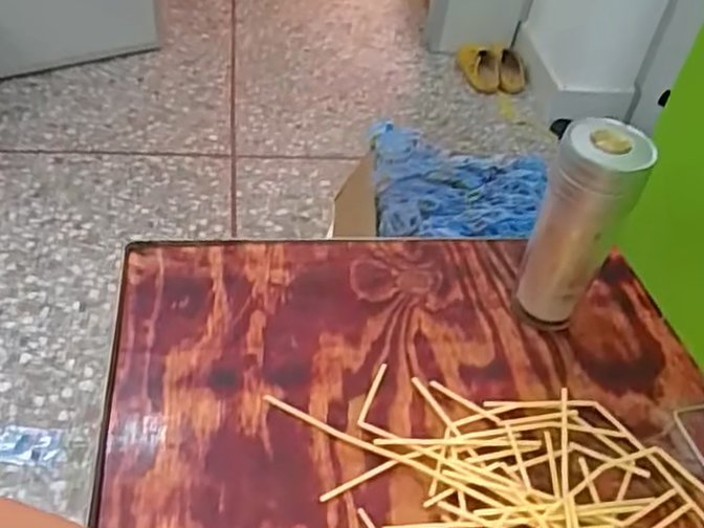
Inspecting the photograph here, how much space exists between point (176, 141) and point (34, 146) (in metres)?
0.345

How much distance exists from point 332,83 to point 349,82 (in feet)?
0.214

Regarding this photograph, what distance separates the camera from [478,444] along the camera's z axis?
54.6 cm

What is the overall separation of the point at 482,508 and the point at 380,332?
179 millimetres

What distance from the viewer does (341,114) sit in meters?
1.953

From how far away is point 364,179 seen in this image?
127.7cm

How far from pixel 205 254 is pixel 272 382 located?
16.3cm

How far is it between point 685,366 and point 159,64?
183.9cm

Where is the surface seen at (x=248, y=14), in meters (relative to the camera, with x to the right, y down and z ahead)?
(-0.341, -0.825, 2.371)

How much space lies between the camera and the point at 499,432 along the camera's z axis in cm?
55.9

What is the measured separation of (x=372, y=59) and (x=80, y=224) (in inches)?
39.81

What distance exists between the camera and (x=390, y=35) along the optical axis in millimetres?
2225

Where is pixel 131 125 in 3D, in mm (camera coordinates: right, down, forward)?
(-565, -356, 1840)

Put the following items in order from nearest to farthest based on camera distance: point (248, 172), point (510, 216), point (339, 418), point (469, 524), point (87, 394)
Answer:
point (469, 524) < point (339, 418) < point (510, 216) < point (87, 394) < point (248, 172)

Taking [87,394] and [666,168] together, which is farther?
[87,394]

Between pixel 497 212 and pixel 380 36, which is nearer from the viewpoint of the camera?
pixel 497 212

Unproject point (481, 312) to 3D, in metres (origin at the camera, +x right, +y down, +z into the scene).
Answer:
(0.118, 0.044, 0.656)

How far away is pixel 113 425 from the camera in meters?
0.538

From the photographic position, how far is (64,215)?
1.611 m

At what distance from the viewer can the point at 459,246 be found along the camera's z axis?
2.359 ft

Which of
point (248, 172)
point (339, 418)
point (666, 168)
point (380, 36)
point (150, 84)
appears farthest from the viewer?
point (380, 36)

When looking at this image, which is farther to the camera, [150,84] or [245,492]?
[150,84]

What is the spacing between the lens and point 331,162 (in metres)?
1.791
